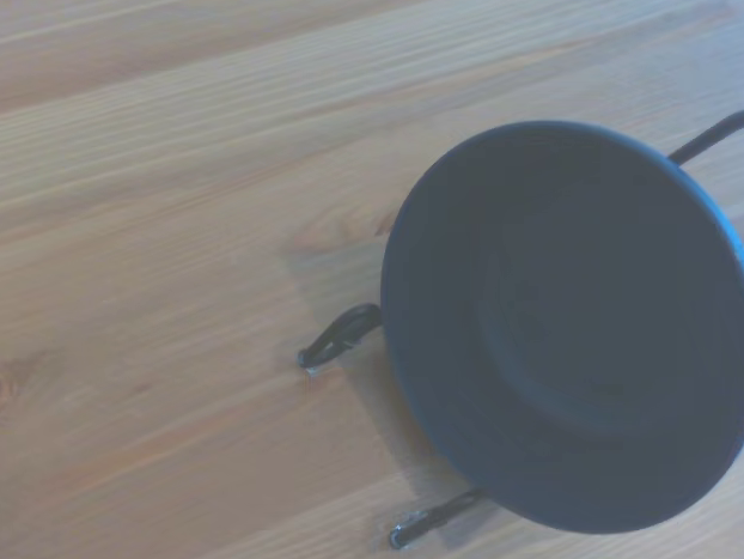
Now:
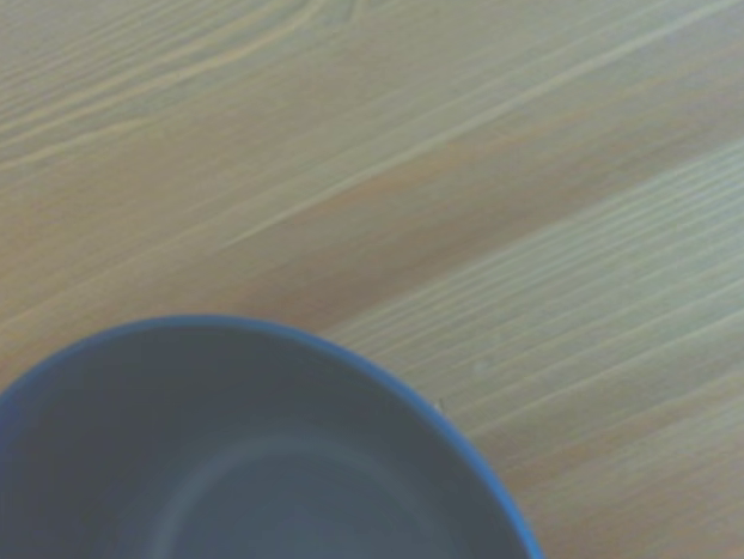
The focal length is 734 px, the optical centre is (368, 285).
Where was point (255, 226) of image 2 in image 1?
out of view
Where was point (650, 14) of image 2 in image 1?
[45, 20]
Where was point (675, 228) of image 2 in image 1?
[26, 140]
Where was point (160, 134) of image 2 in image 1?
out of view
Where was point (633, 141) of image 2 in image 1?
[15, 89]
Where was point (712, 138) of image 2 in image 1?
[63, 93]
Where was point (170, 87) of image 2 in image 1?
out of view
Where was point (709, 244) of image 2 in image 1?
[44, 152]
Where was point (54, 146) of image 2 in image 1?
out of view
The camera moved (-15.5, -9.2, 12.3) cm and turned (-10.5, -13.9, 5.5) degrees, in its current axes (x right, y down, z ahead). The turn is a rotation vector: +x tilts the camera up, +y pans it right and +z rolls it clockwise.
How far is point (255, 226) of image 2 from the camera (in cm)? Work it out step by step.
Match in image 1: out of view, so can't triangulate
Estimated depth ≈ 21.6 cm
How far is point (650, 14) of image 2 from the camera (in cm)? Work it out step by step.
Match in image 1: (45, 20)
Lens distortion: small
With the camera's turn undone = (45, 20) rotated by (10.5, 13.9, -5.5) degrees = (194, -91)
Parallax in x = 194 − 650 = -456 px
Pixels from centre = 194 − 368 = -174 px
Depth = (focal length × move right − pixels from centre × move ahead) ÷ parallax = (734 × (-15.5) − (-174) × 12.3) ÷ (-456) = (-11377 − (-2140.2)) ÷ (-456) = -9236.8 ÷ (-456) = 20.3 cm
